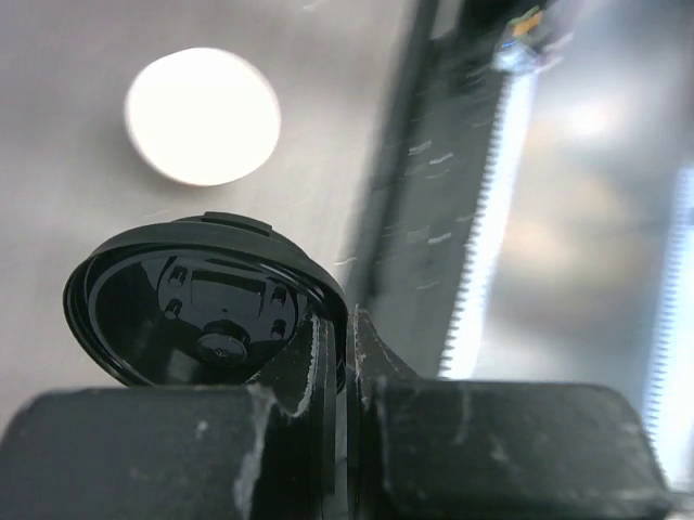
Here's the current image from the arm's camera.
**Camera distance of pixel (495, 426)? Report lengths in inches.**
1.3 in

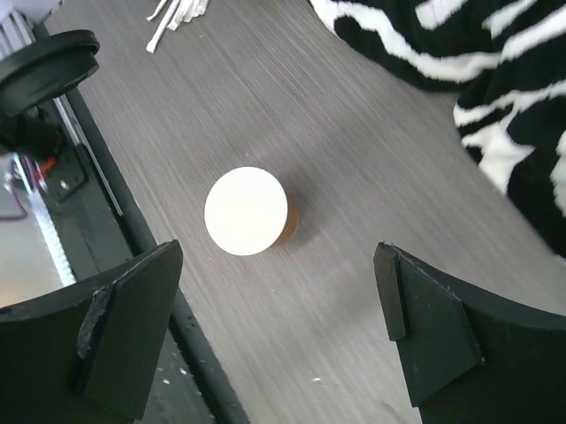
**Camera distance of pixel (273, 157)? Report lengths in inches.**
17.4 in

